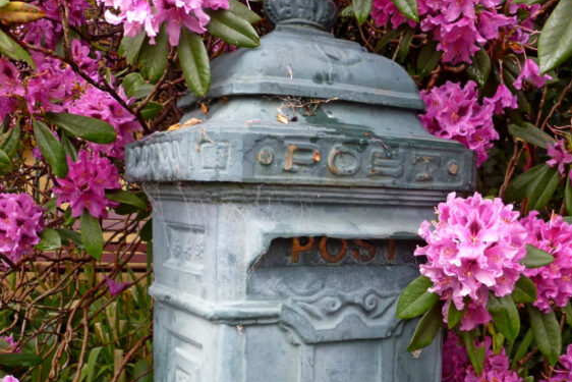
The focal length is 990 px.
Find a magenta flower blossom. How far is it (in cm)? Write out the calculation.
Position in the image: (473, 250)
Edge pixels: (477, 321), (478, 194)
Apparent size = sqrt((478 - 477)**2 + (321 - 194)**2) = 127 px
True size ~ 13.9 cm
Distance = focal length * true size / apparent size = 990 * 13.9 / 127 = 108.4 cm
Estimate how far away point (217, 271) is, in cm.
111.4
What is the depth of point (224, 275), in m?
1.114
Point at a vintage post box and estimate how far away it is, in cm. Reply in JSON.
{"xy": [295, 313], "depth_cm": 115.1}
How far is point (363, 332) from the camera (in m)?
1.205
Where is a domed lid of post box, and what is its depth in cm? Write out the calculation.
Position in the image: (310, 59)
Edge pixels: (215, 59), (412, 79)
Apparent size = sqrt((412 - 215)**2 + (79 - 59)**2) = 198 px
True size ~ 23.3 cm
Distance = focal length * true size / apparent size = 990 * 23.3 / 198 = 116.5 cm
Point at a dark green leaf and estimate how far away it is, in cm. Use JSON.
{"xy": [564, 30], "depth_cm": 98.8}
